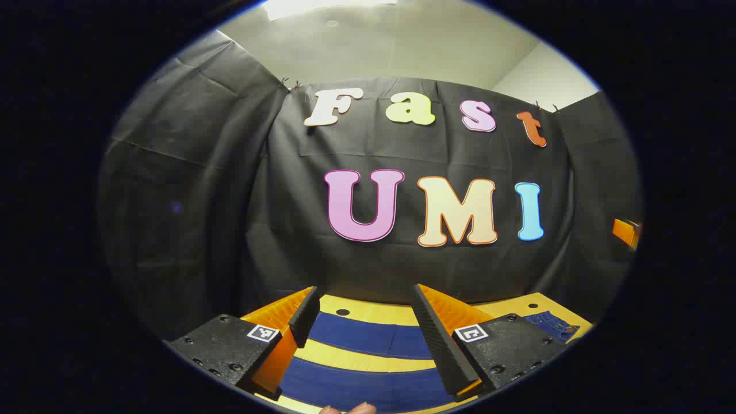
what is distance of the surface at (387, 176) to the camera
Report lengths in m.
0.682 metres
Please report the distance between the lens and the surface at (421, 213). Report lengths in m.
0.656 metres
Please tell me the depth of the surface at (361, 221) as seen from the camera. Report lengths in m.
0.682 metres
What distance is the surface at (487, 265) from the camera at? Report lengths in m.
0.576 metres
How much is the distance from the surface at (390, 226) to the surface at (401, 213)? Report lengths in m.
0.066 metres
Distance of the surface at (501, 223) from the lens? Report lengths in m.
0.593 metres
